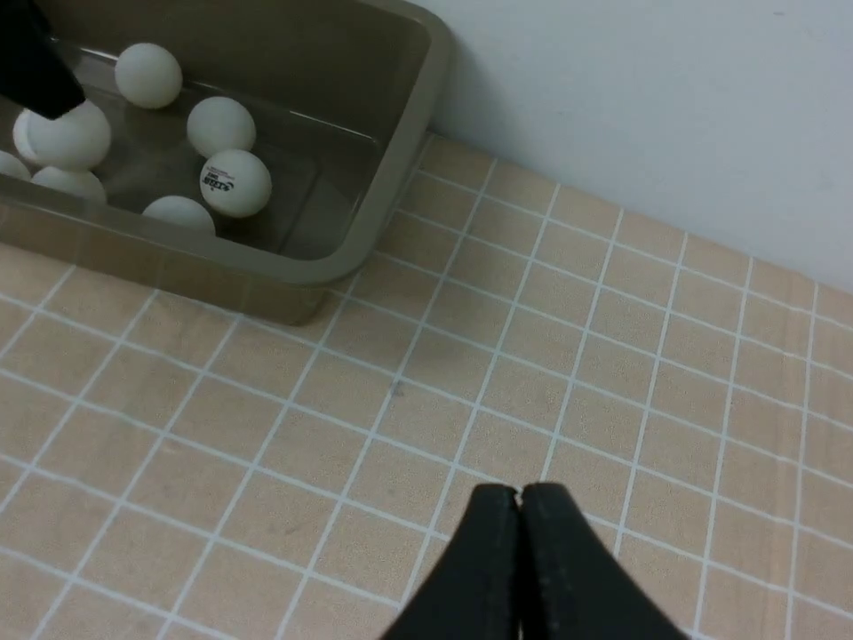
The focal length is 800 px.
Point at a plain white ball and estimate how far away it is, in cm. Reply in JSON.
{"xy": [219, 123], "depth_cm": 48.6}
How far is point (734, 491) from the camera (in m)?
0.457
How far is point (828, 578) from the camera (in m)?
0.439
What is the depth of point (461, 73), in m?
0.527
